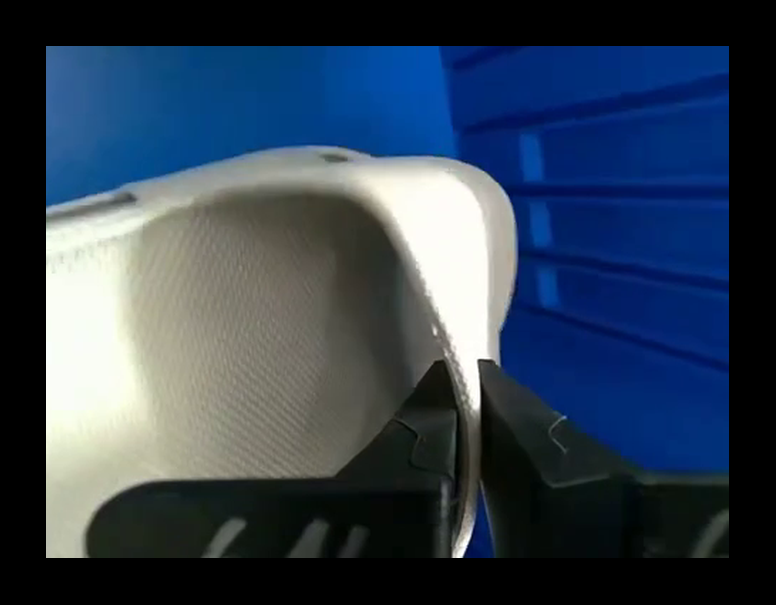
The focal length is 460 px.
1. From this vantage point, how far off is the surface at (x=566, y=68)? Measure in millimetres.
Roughly 173 mm
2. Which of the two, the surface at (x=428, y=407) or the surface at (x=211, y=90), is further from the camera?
The surface at (x=211, y=90)
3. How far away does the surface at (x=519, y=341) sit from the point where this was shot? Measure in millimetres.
Roughly 215 mm
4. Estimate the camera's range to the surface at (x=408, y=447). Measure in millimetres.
Roughly 66 mm
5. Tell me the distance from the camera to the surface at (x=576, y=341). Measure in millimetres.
Roughly 192 mm
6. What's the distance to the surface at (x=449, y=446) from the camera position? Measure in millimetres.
Roughly 66 mm
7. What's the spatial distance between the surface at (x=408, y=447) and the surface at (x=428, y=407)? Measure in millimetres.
Roughly 15 mm
